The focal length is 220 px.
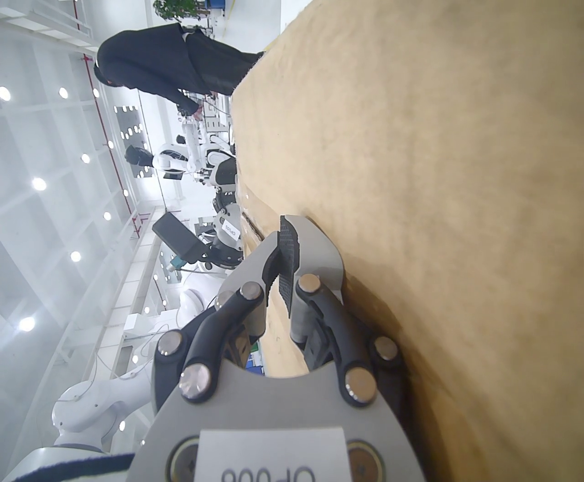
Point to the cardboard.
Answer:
(433, 182)

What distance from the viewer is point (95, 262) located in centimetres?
509.3

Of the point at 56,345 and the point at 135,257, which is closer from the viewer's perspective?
the point at 56,345

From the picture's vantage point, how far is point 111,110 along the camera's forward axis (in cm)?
551.0

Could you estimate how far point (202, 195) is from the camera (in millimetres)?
6372

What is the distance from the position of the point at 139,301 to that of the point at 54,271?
1.876 metres

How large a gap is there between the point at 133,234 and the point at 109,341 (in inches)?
119.64

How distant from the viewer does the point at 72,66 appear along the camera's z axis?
448.3 centimetres

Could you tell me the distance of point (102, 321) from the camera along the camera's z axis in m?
5.006

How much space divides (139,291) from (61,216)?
7.760ft

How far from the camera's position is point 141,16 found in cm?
456.6

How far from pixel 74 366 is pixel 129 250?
9.998ft

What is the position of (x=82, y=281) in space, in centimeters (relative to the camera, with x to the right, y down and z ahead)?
(-449.8, 112.4, 470.3)

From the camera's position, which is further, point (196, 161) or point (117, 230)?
point (117, 230)

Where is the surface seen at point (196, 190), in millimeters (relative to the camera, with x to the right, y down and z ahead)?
(-2519, -1170, 6283)

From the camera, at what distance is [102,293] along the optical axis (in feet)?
16.870

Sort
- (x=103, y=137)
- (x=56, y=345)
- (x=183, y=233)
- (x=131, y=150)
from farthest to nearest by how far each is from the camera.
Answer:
(x=103, y=137) > (x=56, y=345) > (x=131, y=150) > (x=183, y=233)

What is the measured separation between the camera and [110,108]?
18.036 ft
